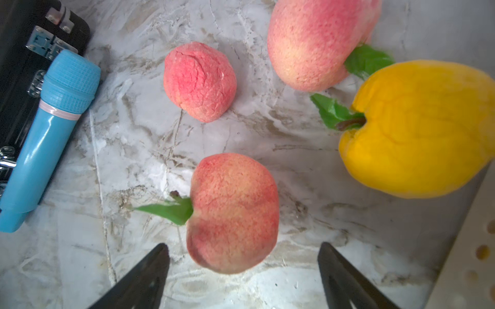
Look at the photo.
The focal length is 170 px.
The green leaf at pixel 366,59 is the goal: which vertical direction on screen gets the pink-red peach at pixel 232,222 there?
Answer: up
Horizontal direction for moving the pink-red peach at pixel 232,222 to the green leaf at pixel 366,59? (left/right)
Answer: right
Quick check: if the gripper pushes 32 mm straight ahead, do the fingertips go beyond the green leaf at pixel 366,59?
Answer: no
